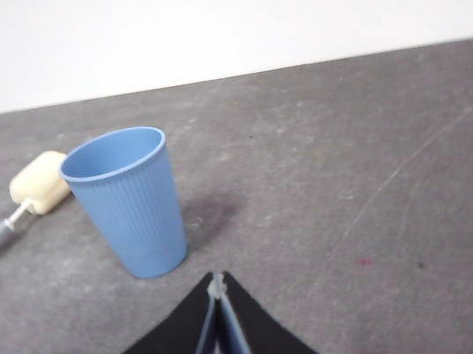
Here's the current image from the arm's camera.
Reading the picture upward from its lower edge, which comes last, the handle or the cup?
The cup

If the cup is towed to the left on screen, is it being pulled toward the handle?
Yes

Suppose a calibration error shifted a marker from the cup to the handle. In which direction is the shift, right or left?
Left

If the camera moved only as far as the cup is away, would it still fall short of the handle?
Yes

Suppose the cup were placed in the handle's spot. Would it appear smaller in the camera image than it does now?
Yes

